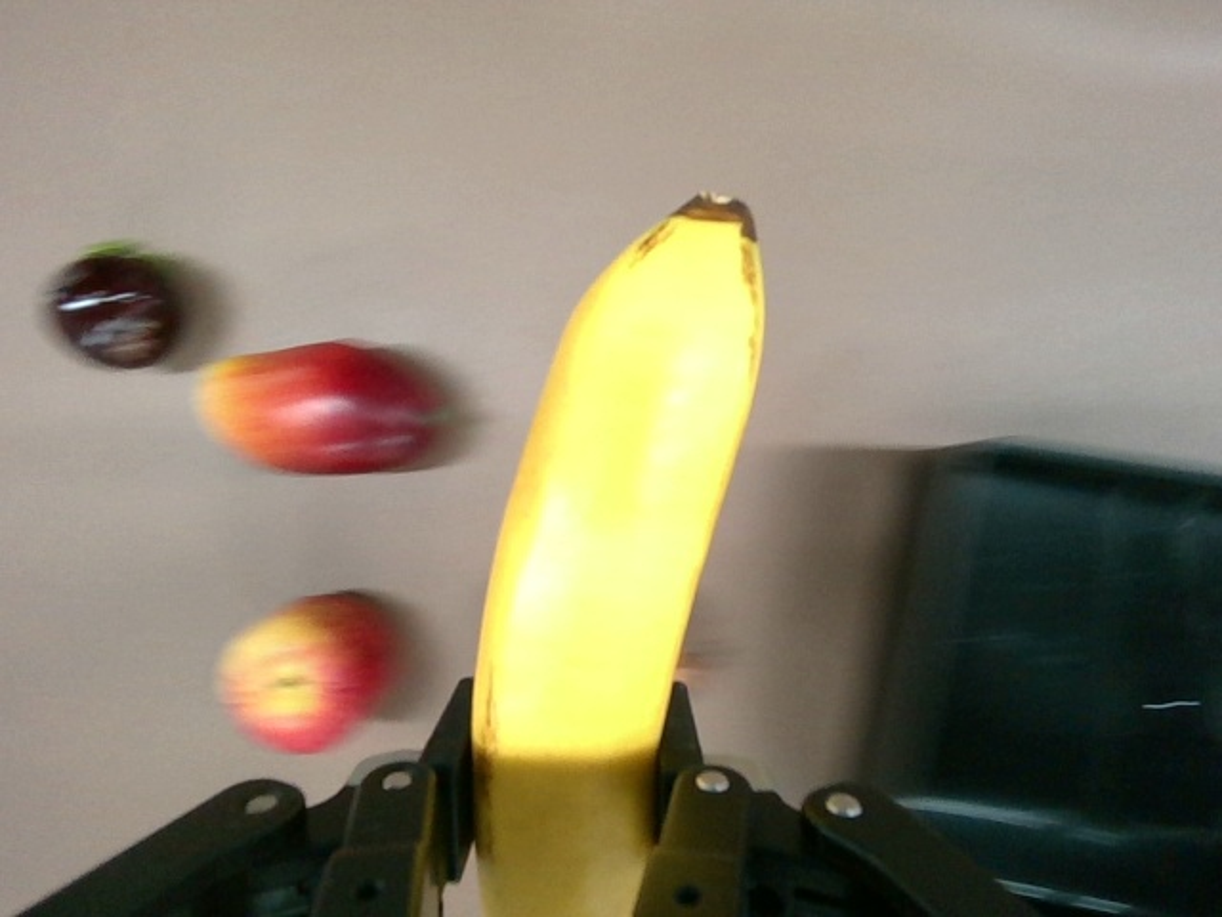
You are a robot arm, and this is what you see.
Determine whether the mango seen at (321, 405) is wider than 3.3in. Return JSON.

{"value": false}

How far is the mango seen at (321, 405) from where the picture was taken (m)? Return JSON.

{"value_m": 0.340}

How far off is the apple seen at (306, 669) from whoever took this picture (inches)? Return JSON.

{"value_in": 13.6}

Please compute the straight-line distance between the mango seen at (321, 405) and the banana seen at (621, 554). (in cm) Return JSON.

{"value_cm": 26.1}

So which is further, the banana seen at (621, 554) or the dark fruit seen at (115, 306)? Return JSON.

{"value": "dark fruit"}

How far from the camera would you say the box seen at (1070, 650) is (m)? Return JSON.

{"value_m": 0.367}

